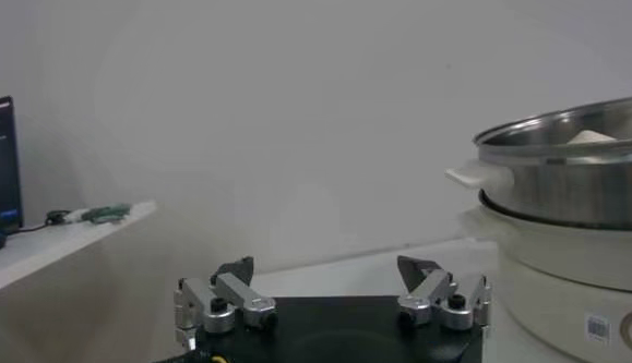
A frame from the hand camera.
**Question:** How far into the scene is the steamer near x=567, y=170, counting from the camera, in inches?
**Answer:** Approximately 12 in.

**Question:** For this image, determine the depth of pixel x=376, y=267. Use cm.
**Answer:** Approximately 66 cm.

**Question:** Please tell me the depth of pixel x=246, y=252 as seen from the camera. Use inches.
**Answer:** Approximately 30 in.

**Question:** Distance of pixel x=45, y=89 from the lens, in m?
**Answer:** Approximately 0.72 m.

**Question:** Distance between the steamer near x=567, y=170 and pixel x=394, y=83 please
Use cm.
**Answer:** Approximately 41 cm.

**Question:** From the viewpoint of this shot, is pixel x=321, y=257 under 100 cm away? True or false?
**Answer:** True.

